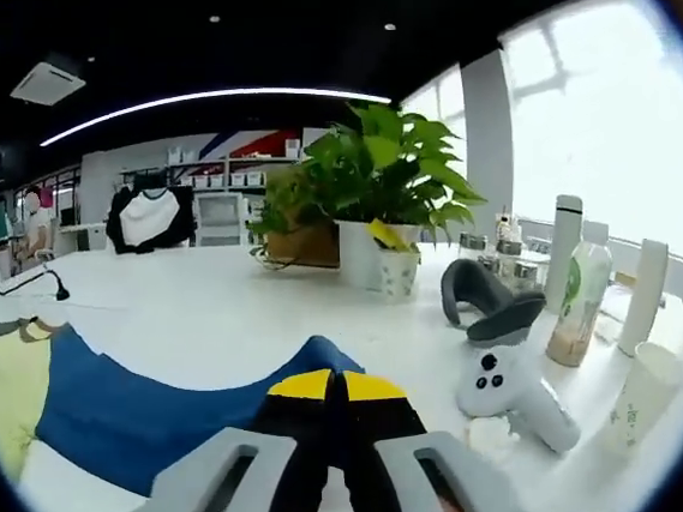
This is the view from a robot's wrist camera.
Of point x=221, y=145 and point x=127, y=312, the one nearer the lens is point x=127, y=312.
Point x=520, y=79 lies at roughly 1.35 m from the camera.
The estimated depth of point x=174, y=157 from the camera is 4.13 m.
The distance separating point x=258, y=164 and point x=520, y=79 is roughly 4.59 m.
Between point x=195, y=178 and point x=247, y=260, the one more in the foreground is point x=247, y=260.
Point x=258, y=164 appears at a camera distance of 4.64 m.
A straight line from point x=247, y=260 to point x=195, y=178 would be 4.86 m long.
